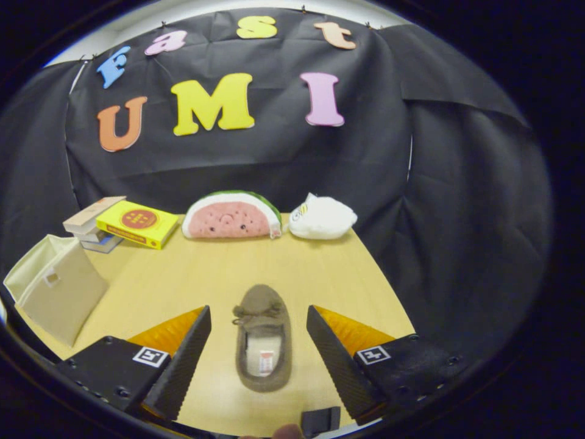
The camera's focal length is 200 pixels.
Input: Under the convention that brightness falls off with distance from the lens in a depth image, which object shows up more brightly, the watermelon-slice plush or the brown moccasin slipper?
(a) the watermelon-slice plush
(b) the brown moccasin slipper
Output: (b) the brown moccasin slipper
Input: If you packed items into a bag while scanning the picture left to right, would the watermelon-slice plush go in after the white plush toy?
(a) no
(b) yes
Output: (a) no
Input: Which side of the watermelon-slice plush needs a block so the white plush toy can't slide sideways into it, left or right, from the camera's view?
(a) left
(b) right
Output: (b) right
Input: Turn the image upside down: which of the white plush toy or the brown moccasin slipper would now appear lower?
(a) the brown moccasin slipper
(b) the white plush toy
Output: (b) the white plush toy
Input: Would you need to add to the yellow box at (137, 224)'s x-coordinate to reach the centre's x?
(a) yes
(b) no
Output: (a) yes
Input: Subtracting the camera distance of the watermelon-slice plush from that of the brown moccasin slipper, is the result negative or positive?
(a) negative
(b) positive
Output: (a) negative
